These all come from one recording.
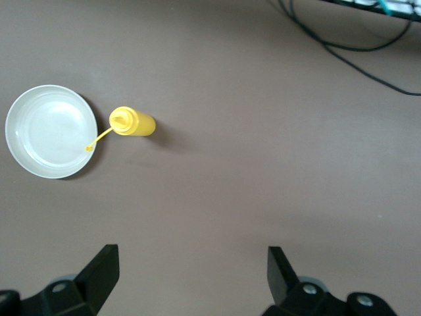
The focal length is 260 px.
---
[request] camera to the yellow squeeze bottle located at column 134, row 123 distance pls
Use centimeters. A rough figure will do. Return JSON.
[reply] {"value_cm": 43}
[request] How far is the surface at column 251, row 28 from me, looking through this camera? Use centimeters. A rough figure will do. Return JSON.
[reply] {"value_cm": 54}
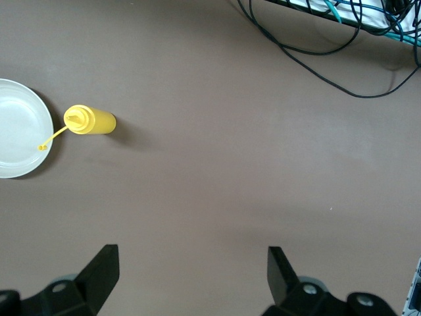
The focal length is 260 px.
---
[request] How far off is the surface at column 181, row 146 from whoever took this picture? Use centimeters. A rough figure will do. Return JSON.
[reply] {"value_cm": 56}
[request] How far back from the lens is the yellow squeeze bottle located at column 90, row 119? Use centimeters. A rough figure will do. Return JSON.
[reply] {"value_cm": 42}
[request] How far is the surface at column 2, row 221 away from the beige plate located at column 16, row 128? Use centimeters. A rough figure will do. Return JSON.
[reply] {"value_cm": 21}
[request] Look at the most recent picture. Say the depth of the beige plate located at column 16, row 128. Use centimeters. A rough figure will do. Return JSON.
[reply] {"value_cm": 52}
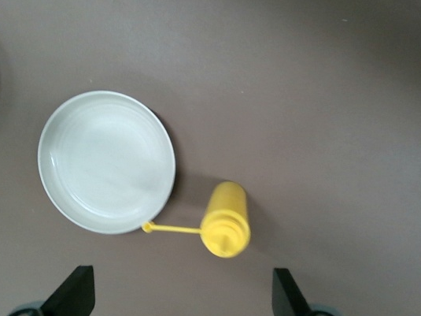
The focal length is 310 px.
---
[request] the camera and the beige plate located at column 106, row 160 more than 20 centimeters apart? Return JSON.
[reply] {"value": true}
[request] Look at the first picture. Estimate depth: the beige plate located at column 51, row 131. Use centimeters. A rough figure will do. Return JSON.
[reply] {"value_cm": 56}
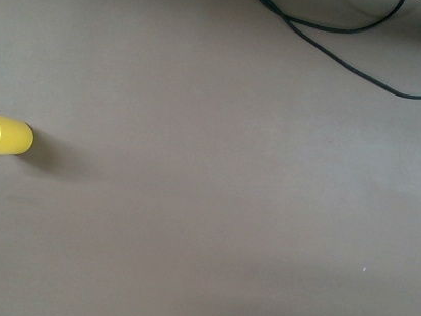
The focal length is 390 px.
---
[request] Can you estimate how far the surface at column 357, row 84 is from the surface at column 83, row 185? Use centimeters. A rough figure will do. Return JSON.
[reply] {"value_cm": 43}
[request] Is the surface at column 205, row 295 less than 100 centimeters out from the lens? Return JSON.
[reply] {"value": true}
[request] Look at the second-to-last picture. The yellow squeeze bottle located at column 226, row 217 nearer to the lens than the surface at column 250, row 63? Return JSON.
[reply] {"value": true}
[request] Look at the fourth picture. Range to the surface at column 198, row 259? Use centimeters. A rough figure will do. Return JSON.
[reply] {"value_cm": 58}
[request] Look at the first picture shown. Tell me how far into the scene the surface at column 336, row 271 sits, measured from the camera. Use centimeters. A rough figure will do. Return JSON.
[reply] {"value_cm": 57}
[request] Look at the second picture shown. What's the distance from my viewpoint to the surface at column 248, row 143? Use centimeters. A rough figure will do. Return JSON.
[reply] {"value_cm": 58}
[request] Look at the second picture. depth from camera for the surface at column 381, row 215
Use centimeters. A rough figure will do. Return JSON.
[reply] {"value_cm": 63}
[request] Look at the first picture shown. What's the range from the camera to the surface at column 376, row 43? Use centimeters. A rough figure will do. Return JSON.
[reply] {"value_cm": 54}
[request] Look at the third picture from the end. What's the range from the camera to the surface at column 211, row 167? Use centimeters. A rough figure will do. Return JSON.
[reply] {"value_cm": 58}
